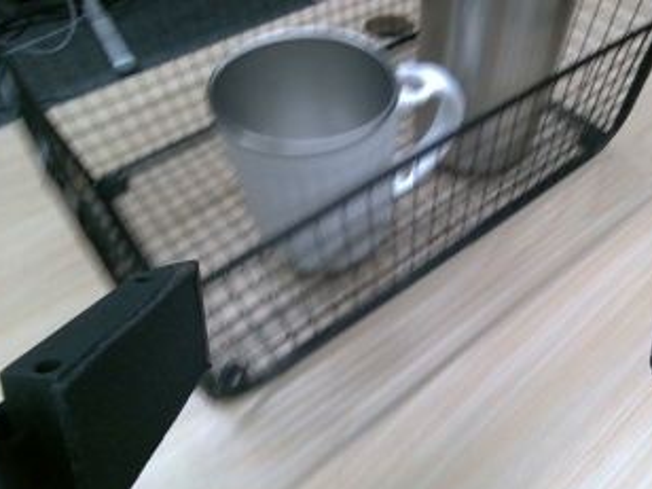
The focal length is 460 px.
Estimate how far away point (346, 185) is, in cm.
21.0
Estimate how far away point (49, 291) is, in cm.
27.8
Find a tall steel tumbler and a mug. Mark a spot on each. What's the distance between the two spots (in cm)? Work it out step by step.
Tall steel tumbler: pixel (494, 39), depth ≈ 23.9 cm
Mug: pixel (308, 92), depth ≈ 25.1 cm
Difference across the image ≈ 10.2 cm
Depth difference = 25.1 - 23.9 = 1.2 cm
Total distance = √(difference across the image² + depth difference²) = √(10.2² + 1.2²) = 10.3 cm
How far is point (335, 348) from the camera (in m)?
0.252
